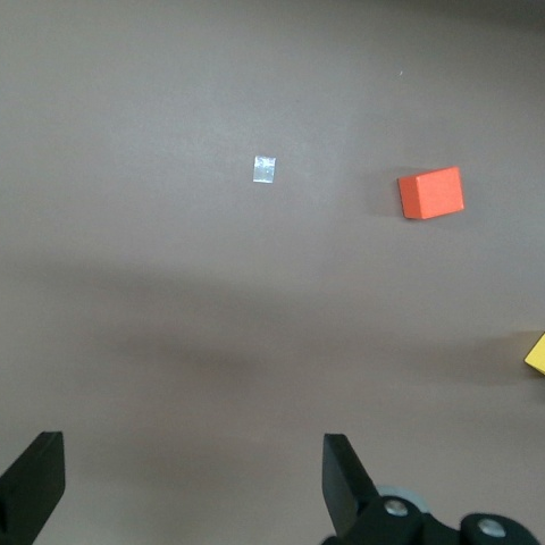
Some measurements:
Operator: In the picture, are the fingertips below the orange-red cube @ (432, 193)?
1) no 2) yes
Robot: 2
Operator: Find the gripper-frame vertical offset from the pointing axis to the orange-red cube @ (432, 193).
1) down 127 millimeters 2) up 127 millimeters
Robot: 2
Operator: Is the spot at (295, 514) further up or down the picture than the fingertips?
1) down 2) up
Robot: 1
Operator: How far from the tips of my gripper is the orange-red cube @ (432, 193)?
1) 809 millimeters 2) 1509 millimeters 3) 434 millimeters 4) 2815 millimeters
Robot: 3
